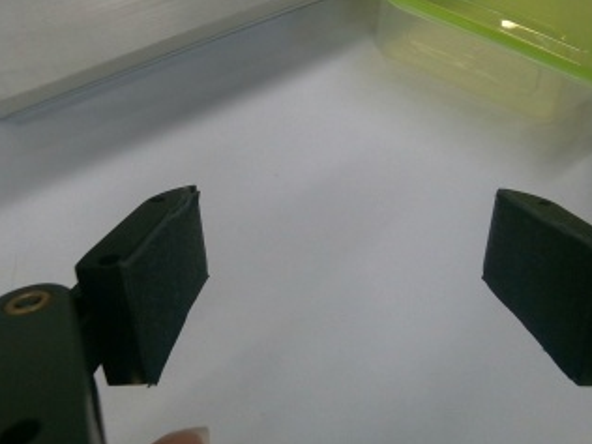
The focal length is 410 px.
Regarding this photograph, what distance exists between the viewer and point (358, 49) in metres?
0.258

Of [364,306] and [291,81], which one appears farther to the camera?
[291,81]

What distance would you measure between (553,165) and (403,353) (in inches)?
5.92

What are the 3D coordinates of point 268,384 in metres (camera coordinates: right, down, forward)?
(-0.011, 0.070, 0.176)

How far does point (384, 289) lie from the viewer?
19.7cm

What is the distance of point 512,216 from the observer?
0.304ft

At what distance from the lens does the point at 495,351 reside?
190 millimetres

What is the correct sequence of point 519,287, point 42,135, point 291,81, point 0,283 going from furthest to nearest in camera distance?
point 291,81 → point 42,135 → point 0,283 → point 519,287

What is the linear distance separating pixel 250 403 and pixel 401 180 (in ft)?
0.447

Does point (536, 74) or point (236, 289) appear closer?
point (236, 289)

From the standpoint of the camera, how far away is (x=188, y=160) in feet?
0.708

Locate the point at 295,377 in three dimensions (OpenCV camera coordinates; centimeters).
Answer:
(0.0, 6.8, 17.8)

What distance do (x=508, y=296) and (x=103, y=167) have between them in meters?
0.192

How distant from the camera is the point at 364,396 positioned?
177mm

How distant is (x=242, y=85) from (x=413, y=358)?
0.174 meters

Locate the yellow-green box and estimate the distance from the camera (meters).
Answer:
(519, 45), 0.202 meters

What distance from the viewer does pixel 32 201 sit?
199mm

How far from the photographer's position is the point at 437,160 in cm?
23.0
